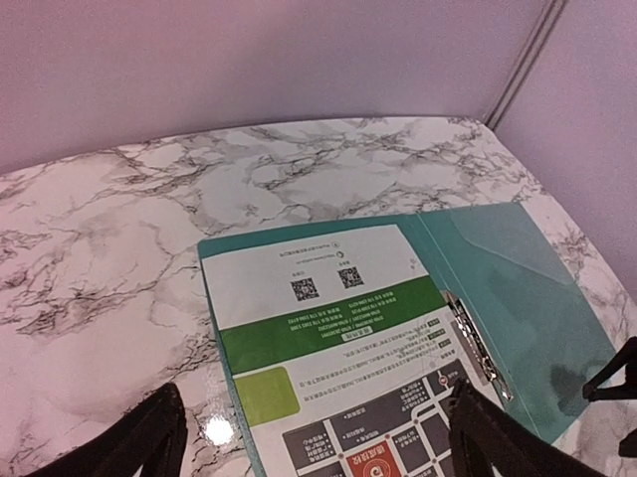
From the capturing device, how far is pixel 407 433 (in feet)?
0.74

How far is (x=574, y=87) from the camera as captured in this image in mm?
501

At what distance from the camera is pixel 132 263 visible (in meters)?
0.27

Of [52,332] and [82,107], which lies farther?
[82,107]

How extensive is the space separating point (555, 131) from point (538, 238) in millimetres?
302

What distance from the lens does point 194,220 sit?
31.5 centimetres

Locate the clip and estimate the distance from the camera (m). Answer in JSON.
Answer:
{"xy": [478, 343], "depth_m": 0.292}

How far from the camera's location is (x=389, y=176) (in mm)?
436

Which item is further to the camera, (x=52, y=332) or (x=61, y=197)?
(x=61, y=197)

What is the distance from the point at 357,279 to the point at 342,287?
1.9 centimetres

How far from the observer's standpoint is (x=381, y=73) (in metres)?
0.47

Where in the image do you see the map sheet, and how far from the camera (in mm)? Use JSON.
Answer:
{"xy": [338, 329], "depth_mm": 274}

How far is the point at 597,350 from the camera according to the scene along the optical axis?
32.8cm

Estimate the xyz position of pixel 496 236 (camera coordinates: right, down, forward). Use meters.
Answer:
(0.242, 0.004, 0.413)

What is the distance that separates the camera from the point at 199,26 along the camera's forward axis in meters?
0.30

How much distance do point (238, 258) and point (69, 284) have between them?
0.515ft

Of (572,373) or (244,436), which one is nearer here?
(244,436)

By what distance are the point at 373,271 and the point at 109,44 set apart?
0.36 m

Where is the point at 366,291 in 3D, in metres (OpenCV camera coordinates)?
(0.047, 0.053, 0.306)
